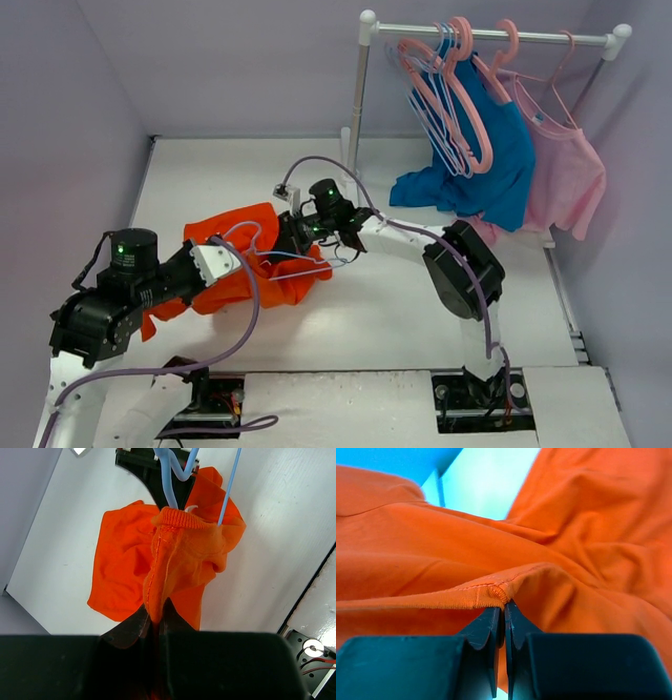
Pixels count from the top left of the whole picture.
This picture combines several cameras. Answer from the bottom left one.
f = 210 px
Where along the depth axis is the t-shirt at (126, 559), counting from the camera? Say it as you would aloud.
Four hundred fifty-six millimetres
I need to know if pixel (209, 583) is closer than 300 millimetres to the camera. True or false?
False
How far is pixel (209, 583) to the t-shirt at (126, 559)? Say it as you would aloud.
One hundred eighty-nine millimetres
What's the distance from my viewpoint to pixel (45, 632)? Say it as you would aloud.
Five hundred seventy-five millimetres
